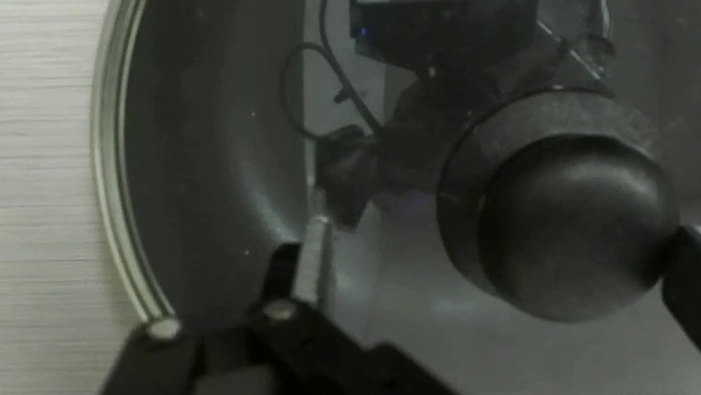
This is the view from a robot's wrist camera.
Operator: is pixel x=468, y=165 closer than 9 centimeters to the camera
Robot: No
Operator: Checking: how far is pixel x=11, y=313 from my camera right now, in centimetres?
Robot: 34
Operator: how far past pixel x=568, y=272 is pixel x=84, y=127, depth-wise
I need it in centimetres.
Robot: 15
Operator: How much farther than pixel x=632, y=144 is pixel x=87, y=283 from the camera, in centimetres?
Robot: 18
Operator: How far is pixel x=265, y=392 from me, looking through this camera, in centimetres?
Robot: 12
